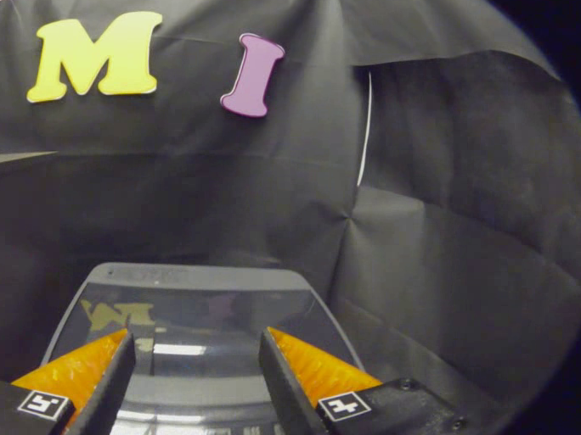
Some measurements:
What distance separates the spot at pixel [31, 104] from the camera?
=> 39.4 centimetres
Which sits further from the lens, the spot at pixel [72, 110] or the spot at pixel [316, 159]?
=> the spot at pixel [316, 159]
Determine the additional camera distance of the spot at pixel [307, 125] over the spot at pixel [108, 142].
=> 18.9 centimetres
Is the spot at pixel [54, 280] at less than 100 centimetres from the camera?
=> yes
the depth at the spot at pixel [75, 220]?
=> 54.8 centimetres
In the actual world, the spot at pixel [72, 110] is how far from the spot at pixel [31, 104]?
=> 13.4 centimetres
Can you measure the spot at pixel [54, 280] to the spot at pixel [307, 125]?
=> 89.5 centimetres
